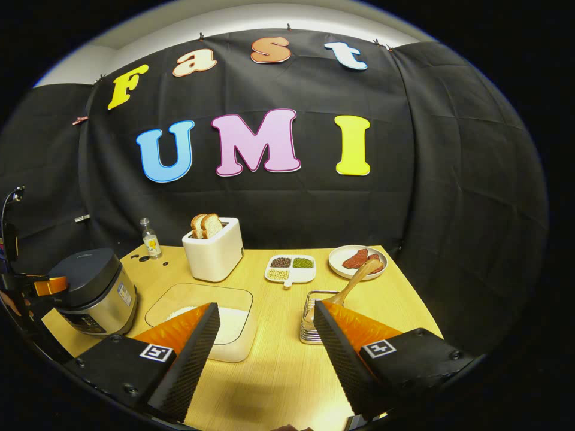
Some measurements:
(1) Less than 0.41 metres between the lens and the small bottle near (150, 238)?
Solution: No
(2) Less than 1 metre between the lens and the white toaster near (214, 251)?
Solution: Yes
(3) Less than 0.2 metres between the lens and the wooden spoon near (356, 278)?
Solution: No
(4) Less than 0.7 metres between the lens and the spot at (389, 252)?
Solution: No
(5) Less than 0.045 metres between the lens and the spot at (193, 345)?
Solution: No
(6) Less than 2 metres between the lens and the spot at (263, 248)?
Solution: Yes
